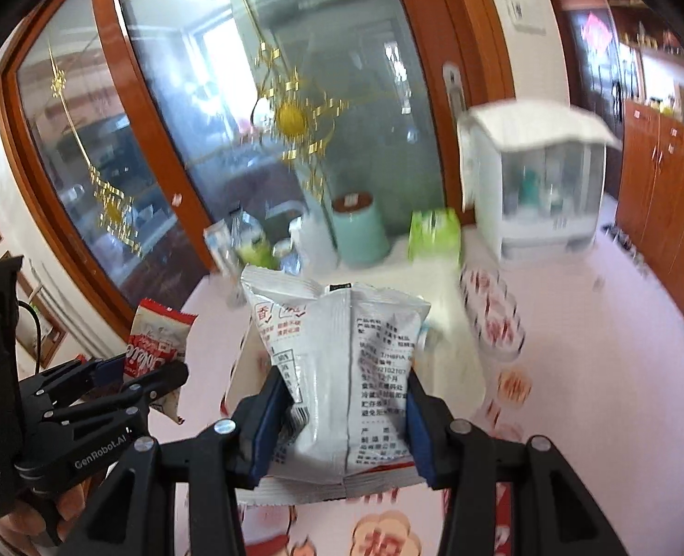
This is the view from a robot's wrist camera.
dist point (403, 282) to the white snack bag located at (345, 373)? A rough figure will do. Tell me briefly.

Roughly 14 in in a straight line.

How far back from the lens is the white snack bag located at (345, 373)? A rough figure will do. Tell me briefly.

I'd estimate 4 in.

Tell me the distance between the camera and point (403, 282). A rough figure will do. Tell me briefly.

17 in.

What is the depth value of point (194, 359)? A rough figure will do. Tell me briefly.

The depth is 21 in.

So how far away from us is point (266, 535) in this picture? A rough figure will do. Tell me briefly.

Looks like 9 in.

Give me the depth of point (403, 253). A rough figure will do. Tell me briefly.

Looks like 24 in.

Tell me the distance between the camera and point (341, 374). A rough figure will do. Tell me briefly.

Close to 4 in.

